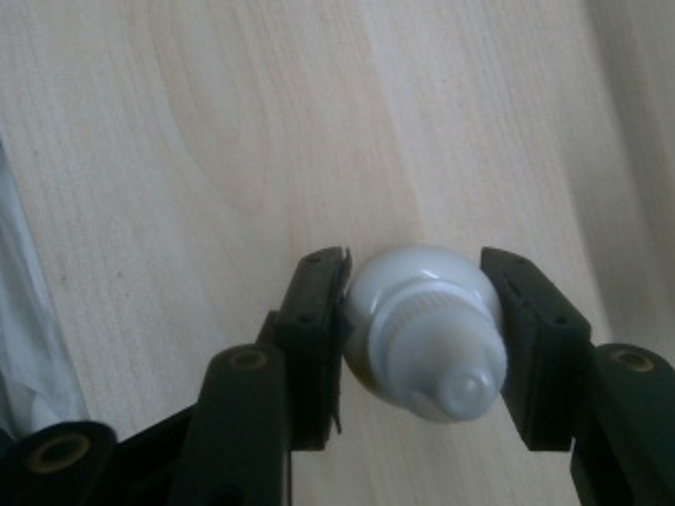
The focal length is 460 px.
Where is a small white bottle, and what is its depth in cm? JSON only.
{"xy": [427, 334], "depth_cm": 7.2}
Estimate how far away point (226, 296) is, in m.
0.14
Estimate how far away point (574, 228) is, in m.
0.14
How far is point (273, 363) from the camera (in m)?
0.07
